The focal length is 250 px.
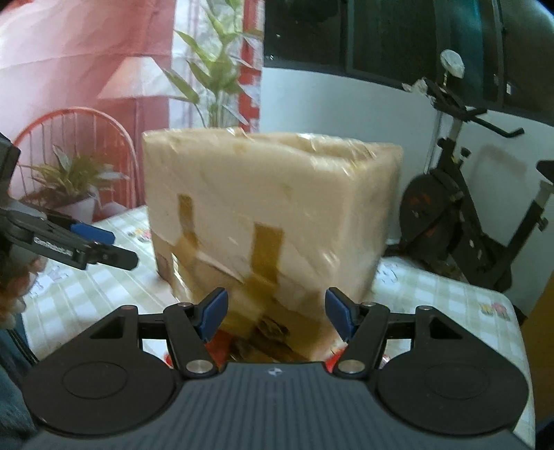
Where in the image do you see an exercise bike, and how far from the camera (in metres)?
[450,208], 1.038 metres

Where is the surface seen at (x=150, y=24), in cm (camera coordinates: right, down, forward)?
(-34.6, -56.8, 48.3)

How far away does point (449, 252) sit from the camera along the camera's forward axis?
110.4 cm

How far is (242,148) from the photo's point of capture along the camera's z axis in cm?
18.6

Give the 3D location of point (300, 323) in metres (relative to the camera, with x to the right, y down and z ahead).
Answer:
(0.022, 0.083, 0.215)

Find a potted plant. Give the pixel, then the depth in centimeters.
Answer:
[66, 180], 48.6 centimeters

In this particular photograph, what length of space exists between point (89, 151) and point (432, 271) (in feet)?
5.276

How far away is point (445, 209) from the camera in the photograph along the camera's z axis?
41.60 inches

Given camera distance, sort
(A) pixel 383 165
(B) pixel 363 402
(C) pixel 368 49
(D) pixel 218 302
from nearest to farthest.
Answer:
(B) pixel 363 402 < (D) pixel 218 302 < (A) pixel 383 165 < (C) pixel 368 49

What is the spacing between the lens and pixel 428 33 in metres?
1.178

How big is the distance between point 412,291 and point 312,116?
108.7cm

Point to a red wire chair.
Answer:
[69, 138]

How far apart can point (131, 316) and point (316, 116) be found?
4.373 ft

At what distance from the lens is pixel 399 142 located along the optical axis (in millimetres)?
1365

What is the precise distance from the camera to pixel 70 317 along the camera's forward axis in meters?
0.269

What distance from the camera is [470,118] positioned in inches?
28.14

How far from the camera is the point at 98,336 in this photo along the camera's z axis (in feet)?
0.205

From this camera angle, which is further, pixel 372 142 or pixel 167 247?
pixel 372 142

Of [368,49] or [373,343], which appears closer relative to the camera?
[373,343]

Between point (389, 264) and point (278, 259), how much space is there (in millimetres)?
342
